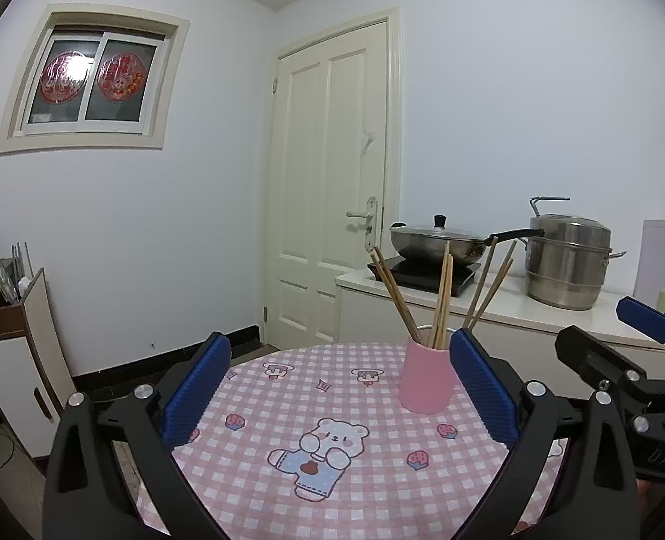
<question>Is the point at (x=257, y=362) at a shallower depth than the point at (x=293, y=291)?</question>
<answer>yes</answer>
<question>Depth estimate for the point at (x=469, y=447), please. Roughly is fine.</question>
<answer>roughly 26 centimetres</answer>
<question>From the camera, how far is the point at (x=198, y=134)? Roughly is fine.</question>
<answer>roughly 131 centimetres</answer>
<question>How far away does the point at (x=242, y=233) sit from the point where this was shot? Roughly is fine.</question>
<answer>roughly 169 centimetres</answer>
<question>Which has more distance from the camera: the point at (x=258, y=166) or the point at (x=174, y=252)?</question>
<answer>the point at (x=258, y=166)</answer>
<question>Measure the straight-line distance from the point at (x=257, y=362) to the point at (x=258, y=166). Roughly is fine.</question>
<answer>roughly 151 centimetres</answer>
